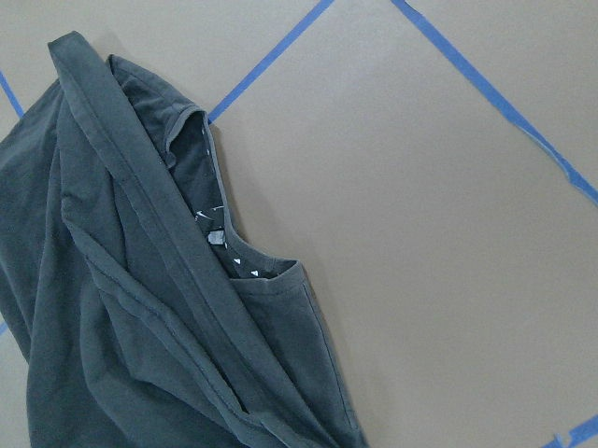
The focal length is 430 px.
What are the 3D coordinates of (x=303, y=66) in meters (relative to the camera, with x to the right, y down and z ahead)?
(0.003, -0.144, 0.397)

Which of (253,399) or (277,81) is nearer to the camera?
(253,399)

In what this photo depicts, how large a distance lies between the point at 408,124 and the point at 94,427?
424 mm

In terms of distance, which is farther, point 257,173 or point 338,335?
point 257,173

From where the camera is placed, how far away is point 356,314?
0.363 m

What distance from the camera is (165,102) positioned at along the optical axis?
44.1 cm

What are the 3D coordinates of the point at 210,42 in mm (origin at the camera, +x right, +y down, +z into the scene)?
(-90, -182, 436)

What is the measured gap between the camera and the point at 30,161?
51.4 centimetres

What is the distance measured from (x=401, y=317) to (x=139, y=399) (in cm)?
26.0

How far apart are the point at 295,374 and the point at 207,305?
102 mm

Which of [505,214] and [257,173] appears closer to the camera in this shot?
[505,214]

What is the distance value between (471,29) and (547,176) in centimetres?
13.3

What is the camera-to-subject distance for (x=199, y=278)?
40.3 centimetres

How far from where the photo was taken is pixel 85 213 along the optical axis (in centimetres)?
46.2

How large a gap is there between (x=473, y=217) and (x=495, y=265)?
0.132 ft

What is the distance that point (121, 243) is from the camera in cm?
45.3

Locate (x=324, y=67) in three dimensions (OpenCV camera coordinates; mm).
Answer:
(22, -140, 390)

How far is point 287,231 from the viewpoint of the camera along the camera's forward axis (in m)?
0.391

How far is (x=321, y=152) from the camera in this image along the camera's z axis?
38.5 centimetres

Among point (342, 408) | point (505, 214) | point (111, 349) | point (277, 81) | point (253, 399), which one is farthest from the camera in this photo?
point (111, 349)

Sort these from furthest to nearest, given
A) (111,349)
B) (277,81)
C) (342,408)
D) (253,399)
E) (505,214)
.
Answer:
(111,349)
(277,81)
(253,399)
(342,408)
(505,214)

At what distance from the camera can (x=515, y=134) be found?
32.9 centimetres

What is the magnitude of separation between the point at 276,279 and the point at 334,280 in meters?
0.051
